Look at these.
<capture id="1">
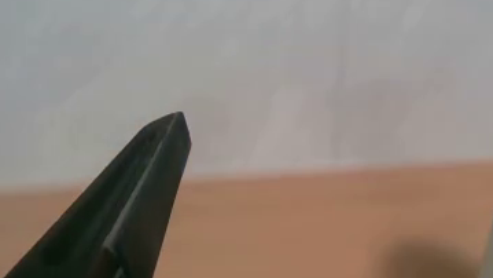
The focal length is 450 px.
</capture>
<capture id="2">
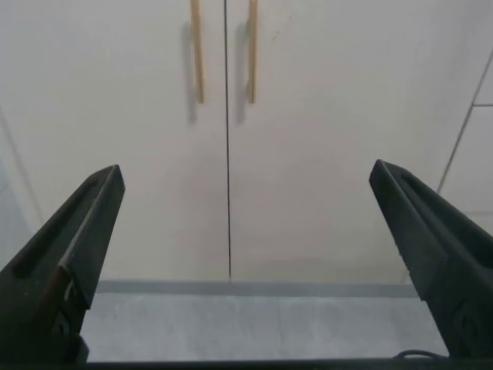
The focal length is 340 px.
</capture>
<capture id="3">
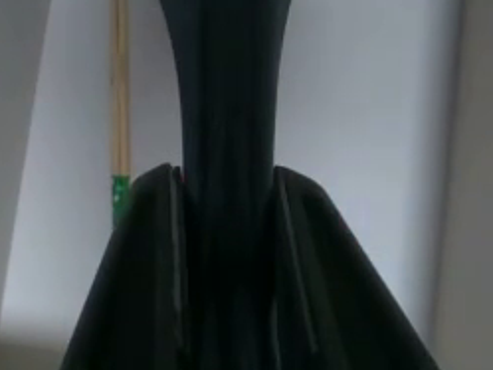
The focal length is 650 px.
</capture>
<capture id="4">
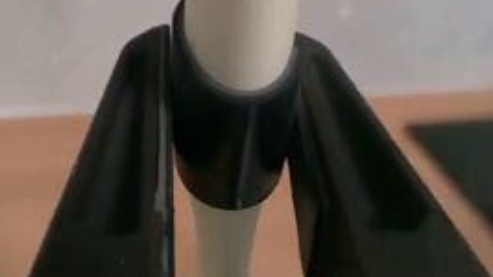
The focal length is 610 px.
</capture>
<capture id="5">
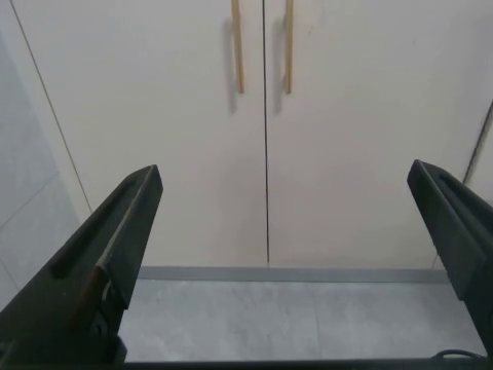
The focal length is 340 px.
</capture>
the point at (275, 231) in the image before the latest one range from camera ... 56.2 cm.
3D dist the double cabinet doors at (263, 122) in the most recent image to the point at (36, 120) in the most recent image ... 44.1 cm.
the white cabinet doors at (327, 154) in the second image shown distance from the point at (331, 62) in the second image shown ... 16.3 cm.
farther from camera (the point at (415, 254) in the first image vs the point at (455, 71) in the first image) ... The point at (455, 71) in the first image.
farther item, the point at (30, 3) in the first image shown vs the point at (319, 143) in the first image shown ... The point at (319, 143) in the first image shown.
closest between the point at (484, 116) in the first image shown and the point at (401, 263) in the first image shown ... The point at (401, 263) in the first image shown.
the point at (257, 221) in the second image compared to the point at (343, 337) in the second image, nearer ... The point at (257, 221) in the second image.
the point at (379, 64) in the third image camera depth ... 51.3 cm.
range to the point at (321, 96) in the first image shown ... 86.8 cm.
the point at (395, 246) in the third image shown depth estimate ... 50.2 cm.
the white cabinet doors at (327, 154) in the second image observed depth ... 61.8 cm.
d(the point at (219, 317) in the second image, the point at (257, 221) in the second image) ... 32.1 cm.
